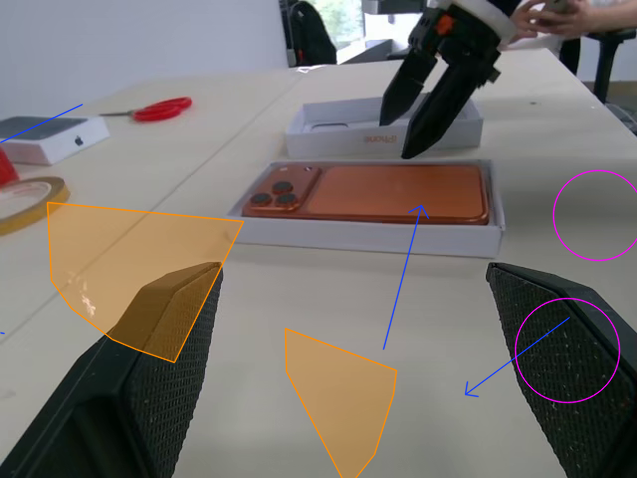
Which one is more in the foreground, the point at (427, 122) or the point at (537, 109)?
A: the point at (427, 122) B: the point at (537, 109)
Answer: A
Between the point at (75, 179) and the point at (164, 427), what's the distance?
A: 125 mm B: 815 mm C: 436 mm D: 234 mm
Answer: C
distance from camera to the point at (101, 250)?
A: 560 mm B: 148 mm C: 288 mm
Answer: C
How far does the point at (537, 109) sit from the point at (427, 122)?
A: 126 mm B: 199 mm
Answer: B
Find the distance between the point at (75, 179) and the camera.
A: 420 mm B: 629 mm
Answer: A
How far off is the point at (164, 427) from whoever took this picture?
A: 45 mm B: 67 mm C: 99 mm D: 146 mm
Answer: B
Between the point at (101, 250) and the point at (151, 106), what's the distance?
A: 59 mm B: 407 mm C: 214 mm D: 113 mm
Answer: B
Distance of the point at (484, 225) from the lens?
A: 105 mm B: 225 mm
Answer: B
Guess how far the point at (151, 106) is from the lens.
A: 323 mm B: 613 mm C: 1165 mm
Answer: B
